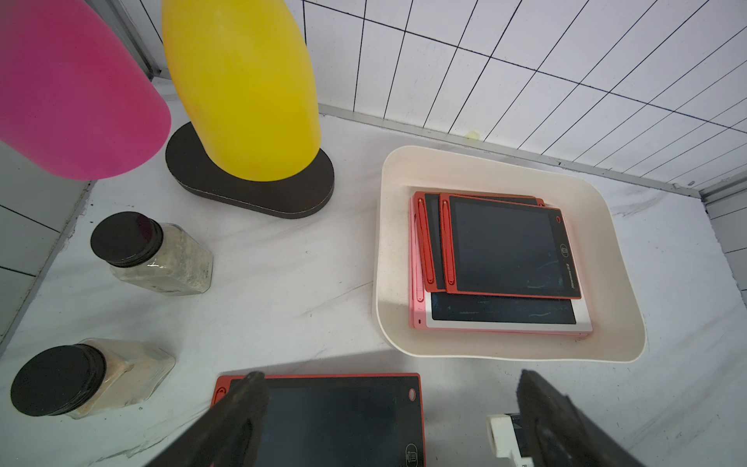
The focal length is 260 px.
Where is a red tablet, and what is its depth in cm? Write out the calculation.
Position in the image: (504, 242)
Endpoints: (507, 295), (512, 202)
Size in pixels = √((512 - 507)² + (295 - 202)²) = 93 px
Real size ≈ 14.5 cm
Distance from the camera = focal length × real size / size in pixels = 260 × 14.5 / 93 = 40.5 cm
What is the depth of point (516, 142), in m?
0.529
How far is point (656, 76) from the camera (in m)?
0.392
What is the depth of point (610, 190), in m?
0.533
